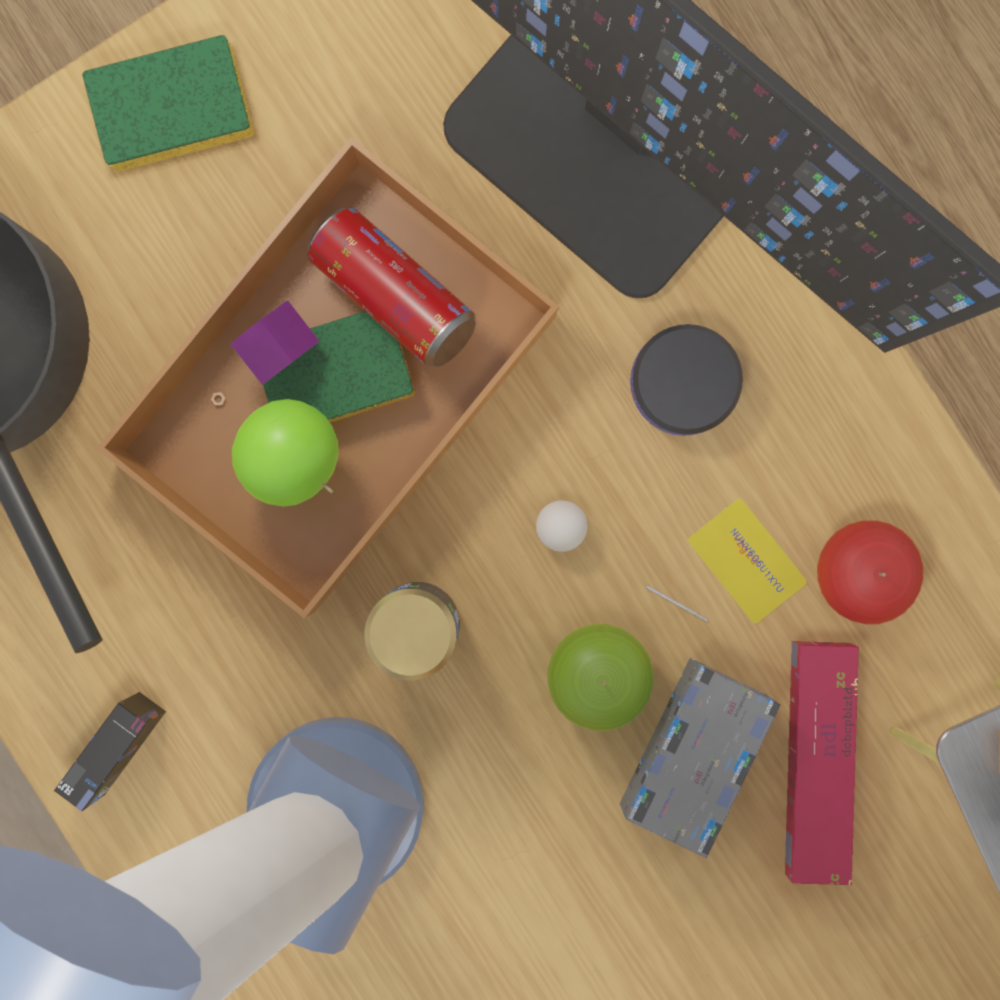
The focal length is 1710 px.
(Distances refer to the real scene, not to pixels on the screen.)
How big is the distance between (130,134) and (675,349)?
0.451m

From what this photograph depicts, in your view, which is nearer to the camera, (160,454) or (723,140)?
(723,140)

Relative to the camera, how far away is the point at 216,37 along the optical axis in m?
1.319

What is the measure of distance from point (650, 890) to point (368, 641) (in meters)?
0.319

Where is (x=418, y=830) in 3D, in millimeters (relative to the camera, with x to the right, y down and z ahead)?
(-63, 254, 1317)

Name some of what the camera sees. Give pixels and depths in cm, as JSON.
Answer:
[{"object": "ball", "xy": [561, 526], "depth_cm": 131.0}, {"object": "sponge", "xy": [346, 370], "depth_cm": 131.0}]

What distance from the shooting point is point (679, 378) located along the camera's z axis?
4.317ft

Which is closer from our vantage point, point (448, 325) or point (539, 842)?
point (448, 325)

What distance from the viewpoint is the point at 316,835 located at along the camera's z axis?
3.424 feet

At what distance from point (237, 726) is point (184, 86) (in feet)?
1.637

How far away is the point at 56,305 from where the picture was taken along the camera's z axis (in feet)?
4.074

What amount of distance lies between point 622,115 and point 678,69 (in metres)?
0.197

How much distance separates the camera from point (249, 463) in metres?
1.242

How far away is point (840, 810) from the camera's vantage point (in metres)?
1.313

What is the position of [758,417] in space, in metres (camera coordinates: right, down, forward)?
(0.204, -0.065, 1.351)

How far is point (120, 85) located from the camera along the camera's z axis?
4.327 ft

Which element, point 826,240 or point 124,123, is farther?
point 124,123

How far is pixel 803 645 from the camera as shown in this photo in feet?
4.311
